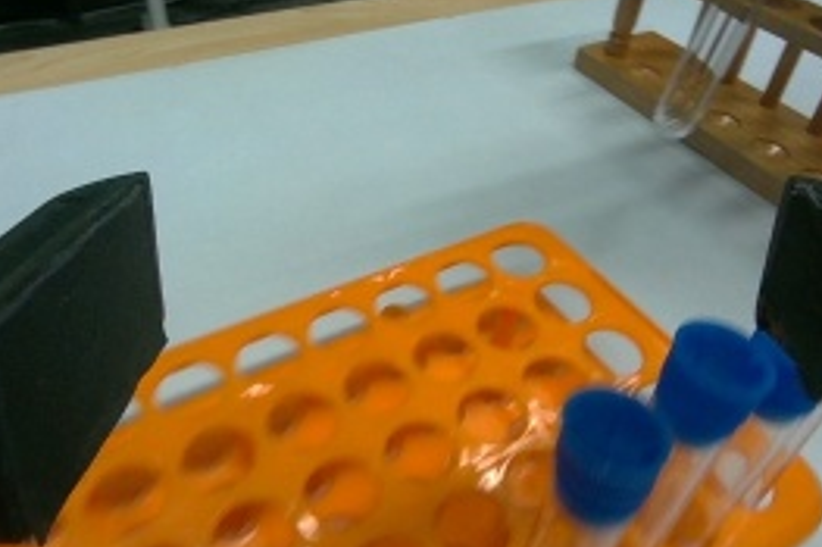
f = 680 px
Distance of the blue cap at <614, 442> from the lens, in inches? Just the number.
3.9

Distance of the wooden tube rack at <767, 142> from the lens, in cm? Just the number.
36.3

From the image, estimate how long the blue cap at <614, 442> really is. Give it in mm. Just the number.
20

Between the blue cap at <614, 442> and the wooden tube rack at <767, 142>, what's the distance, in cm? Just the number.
31.7

